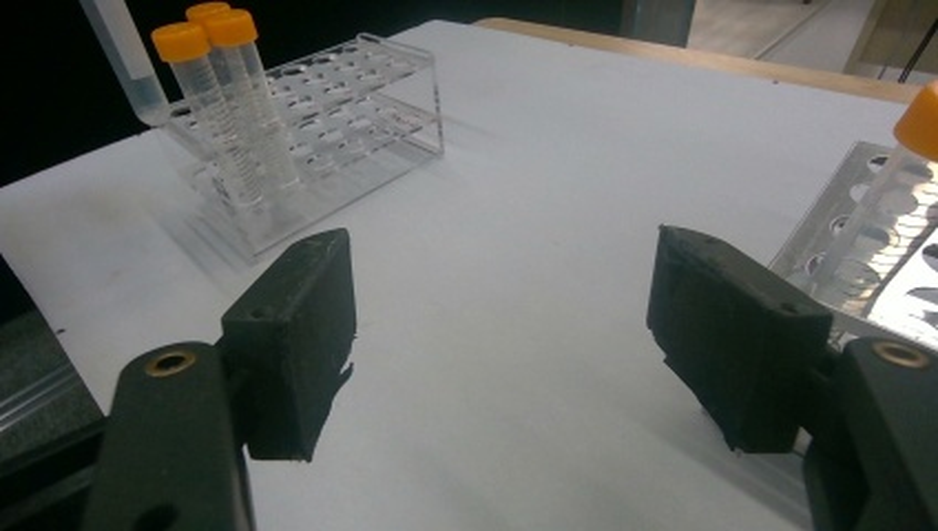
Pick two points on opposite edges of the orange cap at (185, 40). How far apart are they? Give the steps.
True size: about 2.0 cm
Edges: (158, 49), (204, 34)
Apparent size = sqrt((204 - 158)^2 + (49 - 34)^2) = 48 px
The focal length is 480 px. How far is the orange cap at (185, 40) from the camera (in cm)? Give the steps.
Distance from the camera = focal length * true size / apparent size = 480 * 2.0 / 48 = 20.0 cm
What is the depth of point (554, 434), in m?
0.186
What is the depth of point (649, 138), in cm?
34.8
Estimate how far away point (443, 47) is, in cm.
52.7
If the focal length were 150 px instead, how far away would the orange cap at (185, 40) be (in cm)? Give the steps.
Distance from the camera = focal length * true size / apparent size = 150 * 2.0 / 48 = 6.2 cm
